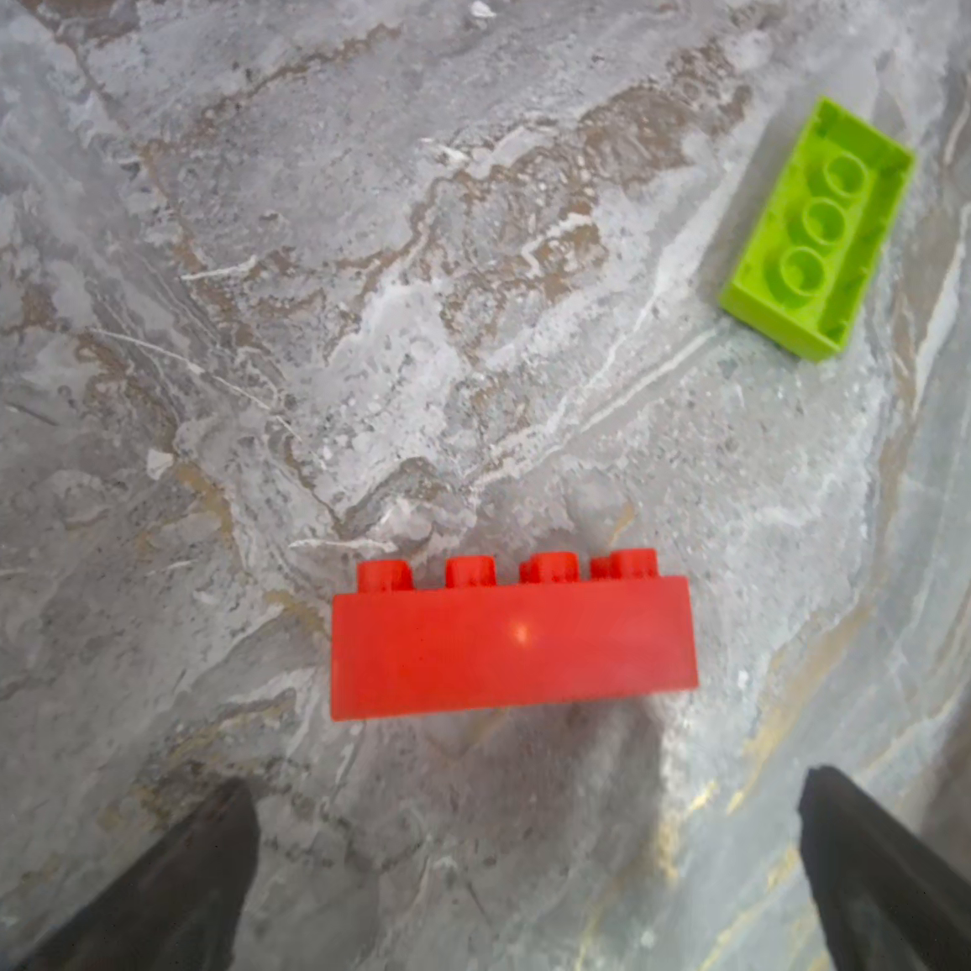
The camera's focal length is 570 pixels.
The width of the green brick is 3 cm.
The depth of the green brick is 15 cm.
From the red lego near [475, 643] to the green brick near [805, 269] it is 12 cm.
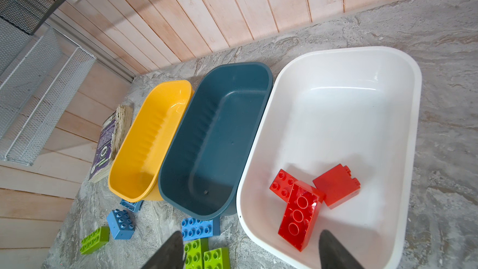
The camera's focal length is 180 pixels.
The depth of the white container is 27 cm.
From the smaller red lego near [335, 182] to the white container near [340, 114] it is 11 cm.
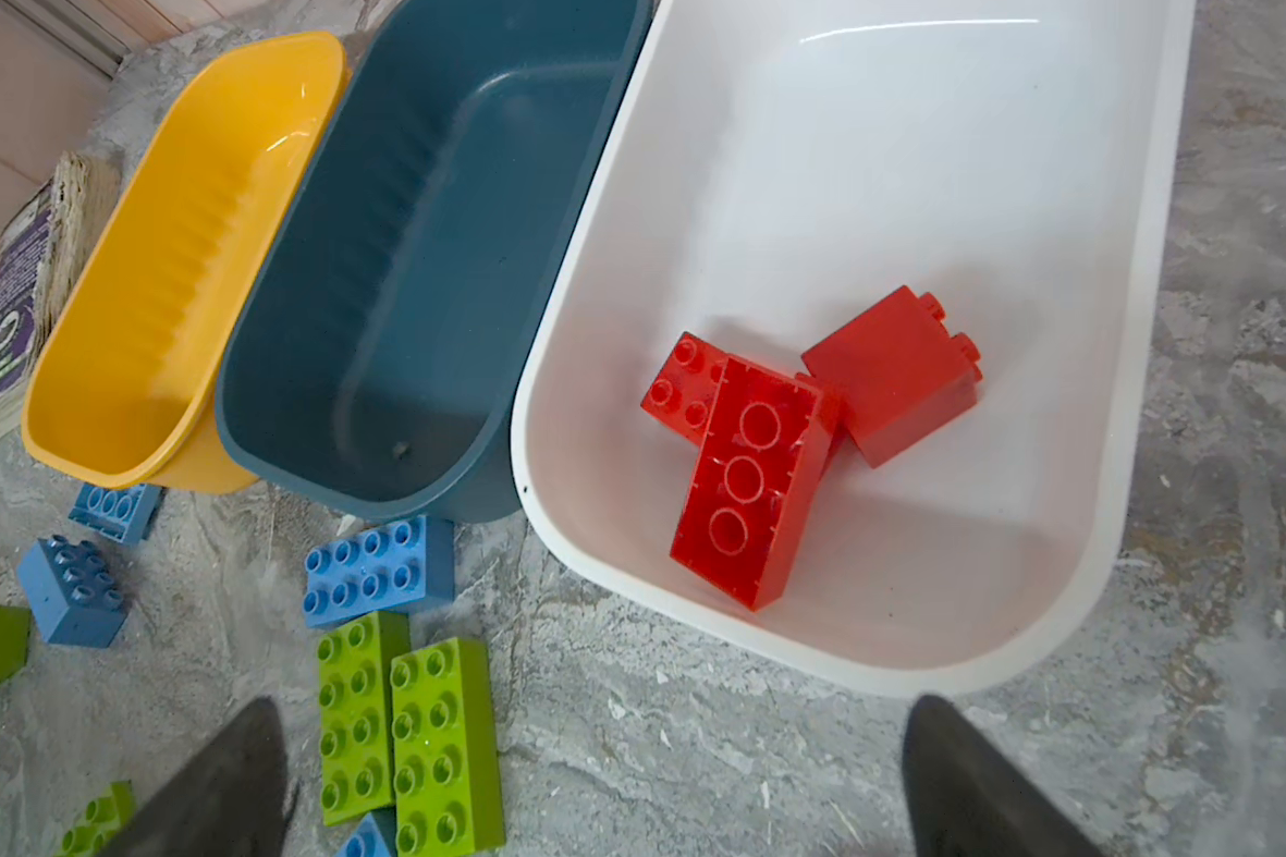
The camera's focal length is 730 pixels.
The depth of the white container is 29 cm.
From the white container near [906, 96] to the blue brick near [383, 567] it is 27 cm.
